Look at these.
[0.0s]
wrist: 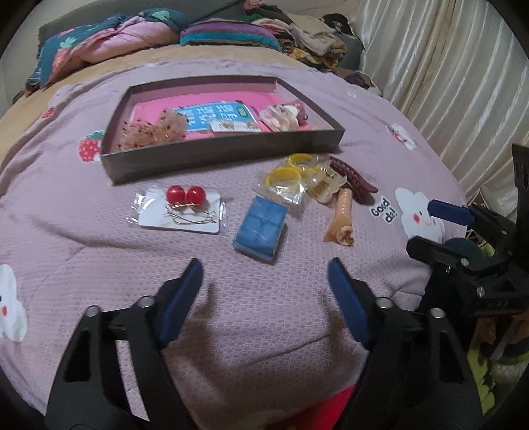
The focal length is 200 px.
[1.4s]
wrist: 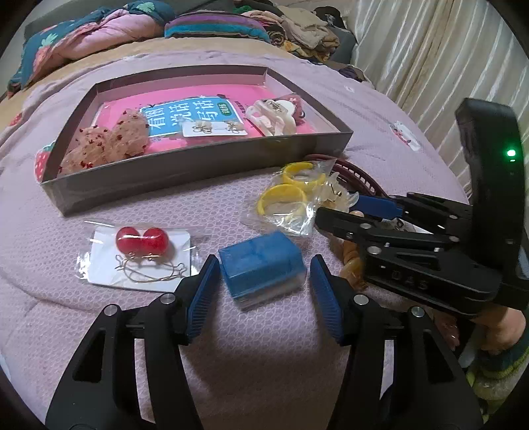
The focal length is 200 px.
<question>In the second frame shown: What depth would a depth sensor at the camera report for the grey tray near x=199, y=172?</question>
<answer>Somewhere near 14.9 centimetres.</answer>
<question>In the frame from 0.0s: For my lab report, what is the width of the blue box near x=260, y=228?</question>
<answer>Something like 3.0 centimetres.</answer>
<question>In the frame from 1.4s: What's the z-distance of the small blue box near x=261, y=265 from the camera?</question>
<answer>The depth is 10.3 centimetres.</answer>
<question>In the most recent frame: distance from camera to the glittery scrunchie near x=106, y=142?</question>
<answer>Roughly 12.1 centimetres.</answer>
